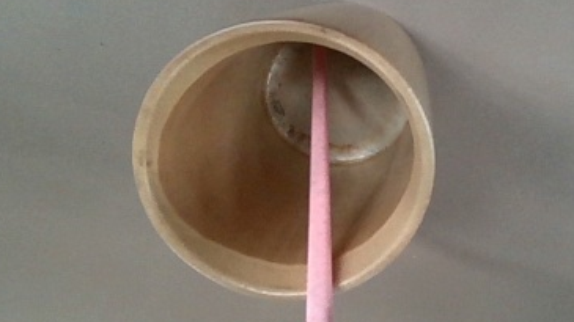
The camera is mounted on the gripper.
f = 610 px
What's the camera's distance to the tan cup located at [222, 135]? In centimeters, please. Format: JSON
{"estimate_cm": 22}
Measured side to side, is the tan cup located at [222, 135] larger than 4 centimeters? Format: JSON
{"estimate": true}
